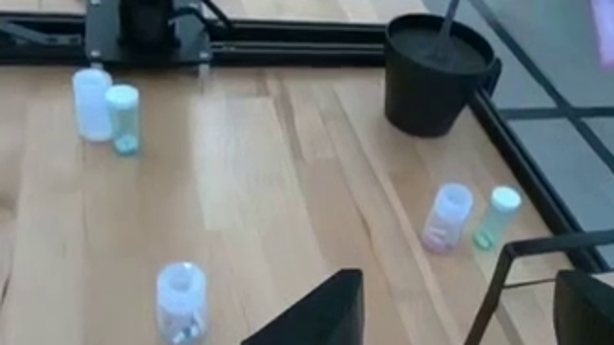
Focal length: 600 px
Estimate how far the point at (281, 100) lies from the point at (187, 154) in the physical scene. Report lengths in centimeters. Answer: 13.7 centimeters.
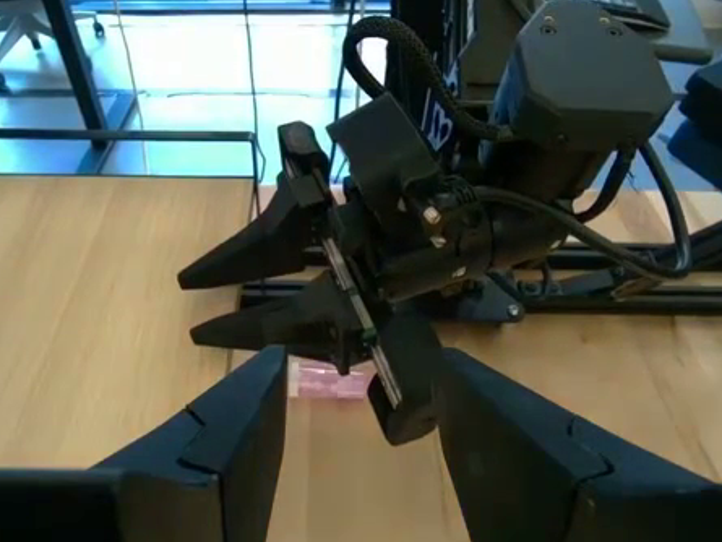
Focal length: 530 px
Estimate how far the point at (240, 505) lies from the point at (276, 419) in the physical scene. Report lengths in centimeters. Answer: 2.1 centimeters.
